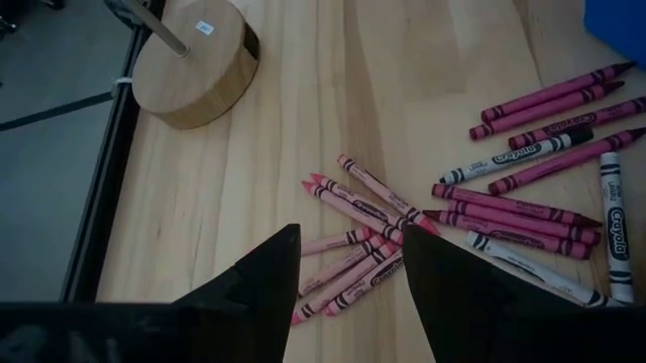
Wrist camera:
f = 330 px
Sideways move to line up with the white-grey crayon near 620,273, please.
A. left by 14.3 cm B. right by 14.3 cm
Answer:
B
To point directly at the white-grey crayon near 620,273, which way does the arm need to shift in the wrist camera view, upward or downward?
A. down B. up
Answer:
A
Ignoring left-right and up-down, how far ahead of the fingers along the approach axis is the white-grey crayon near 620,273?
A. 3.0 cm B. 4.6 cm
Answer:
B
